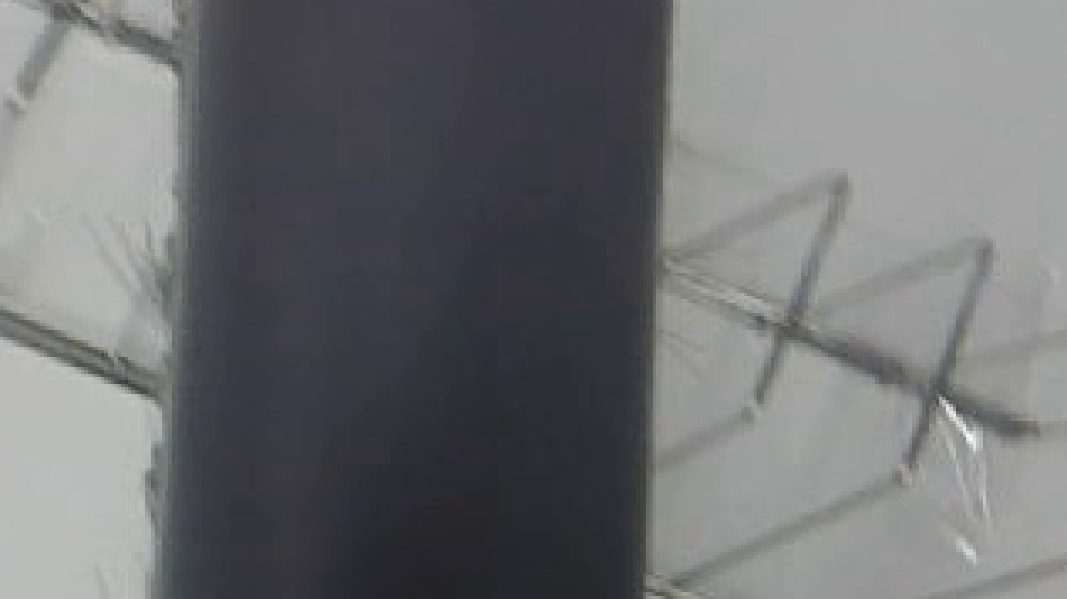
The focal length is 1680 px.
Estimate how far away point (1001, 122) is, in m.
0.472
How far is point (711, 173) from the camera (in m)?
0.448
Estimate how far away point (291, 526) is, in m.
0.094
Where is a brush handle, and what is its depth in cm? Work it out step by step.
Pixel: (408, 375)
Opposite edges: (158, 561), (642, 582)
Size in pixels = sqrt((642 - 158)**2 + (582 - 561)**2) = 484 px
Actual size ~ 2.9 cm
Depth = focal length * actual size / size in pixels = 1680 * 2.9 / 484 = 10.1 cm
